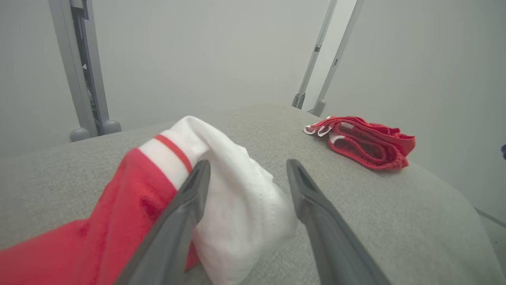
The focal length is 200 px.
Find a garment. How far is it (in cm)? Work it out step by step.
Pixel: (371, 143)
Opposite edges: (353, 159), (364, 120)
Span in the image = sqrt((364 - 353)^2 + (159 - 120)^2) = 41 px
Actual span: about 6.6 cm
Depth = focal length * actual span / span in the image = 200 * 6.6 / 41 = 32.2 cm
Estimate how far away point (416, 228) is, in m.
0.227
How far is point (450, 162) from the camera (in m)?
0.704
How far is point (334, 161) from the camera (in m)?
0.307
